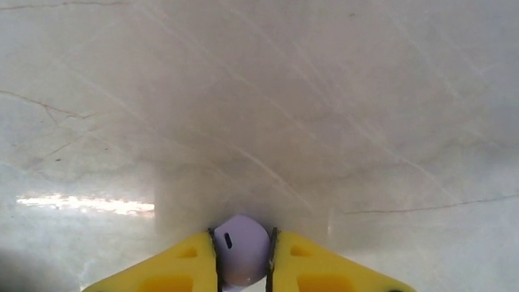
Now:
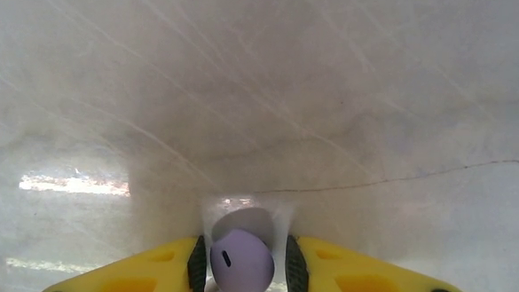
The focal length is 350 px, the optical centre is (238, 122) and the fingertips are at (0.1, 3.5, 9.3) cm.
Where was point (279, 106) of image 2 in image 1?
[376, 134]
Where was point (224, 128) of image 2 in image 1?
[324, 154]
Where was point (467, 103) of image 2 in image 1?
out of view
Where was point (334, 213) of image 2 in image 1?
[416, 232]
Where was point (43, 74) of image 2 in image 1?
[165, 104]
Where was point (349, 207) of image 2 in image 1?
[430, 226]
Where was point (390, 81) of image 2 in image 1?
[478, 113]
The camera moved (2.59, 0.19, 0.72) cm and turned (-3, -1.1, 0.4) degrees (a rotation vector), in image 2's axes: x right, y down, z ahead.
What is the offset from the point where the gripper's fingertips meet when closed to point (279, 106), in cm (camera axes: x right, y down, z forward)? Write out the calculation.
Match in image 1: (376, 134)
Lens distortion: small
With the camera's turn undone = (376, 134) rotated by (3, 1.1, -0.4) degrees = (384, 115)
Shift in x = 384 - 279 = 105 px
Pixels from centre = 384 - 238 = 146 px
Depth = (focal length * move right - pixels from centre * move ahead) / shift = (350 * 2.59 - 146 * 0.72) / 105 = (906.5 - 105.12) / 105 = 801.38 / 105 = 7.6 cm
Right of the camera = (x - centre x) * depth / focal length = (279 - 238) * 7.6 / 350 = 0.9 cm
Down from the camera = (y - centre y) * depth / focal length = (106 - 122) * 7.6 / 350 = -0.3 cm
Offset = (right, down, depth) - fingertips = (0.9, -0.3, 7.6) - (0.1, 3.5, 9.3) = (0.8, -3.8, -1.7) cm
Between the fingers? no
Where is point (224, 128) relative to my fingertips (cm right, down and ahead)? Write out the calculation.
Match in image 1: (324, 154)
Lens distortion: small
With the camera's turn undone = (324, 154) rotated by (3, 1.1, -0.4) degrees = (331, 135)
Shift in x = 331 - 224 = 107 px
Pixels from centre = 331 - 238 = 93 px
Depth = (focal length * move right - pixels from centre * move ahead) / shift = (350 * 2.59 - 93 * 0.72) / 107 = (906.5 - 66.96) / 107 = 839.54 / 107 = 7.8 cm
Right of the camera = (x - centre x) * depth / focal length = (224 - 238) * 7.8 / 350 = -0.3 cm
Down from the camera = (y - centre y) * depth / focal length = (128 - 122) * 7.8 / 350 = 0.1 cm
Offset = (right, down, depth) - fingertips = (-0.3, 0.1, 7.8) - (0.1, 3.5, 9.3) = (-0.4, -3.4, -1.5) cm
Between the fingers? no
